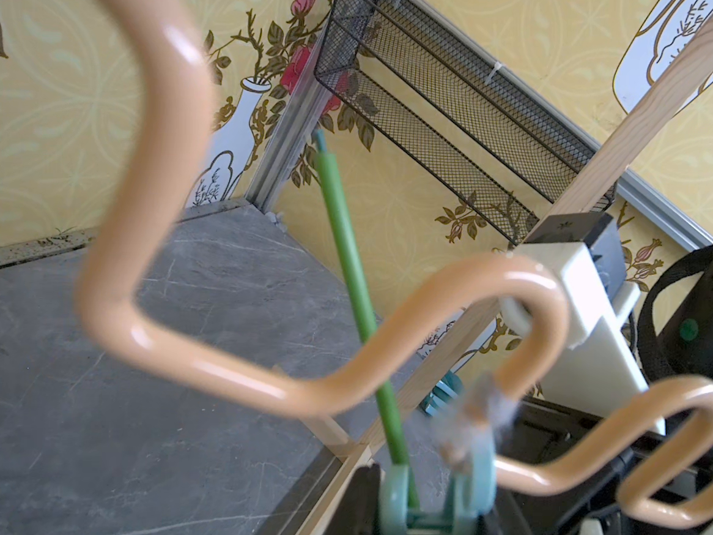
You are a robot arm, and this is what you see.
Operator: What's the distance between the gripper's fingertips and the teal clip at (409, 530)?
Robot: 1.7 cm
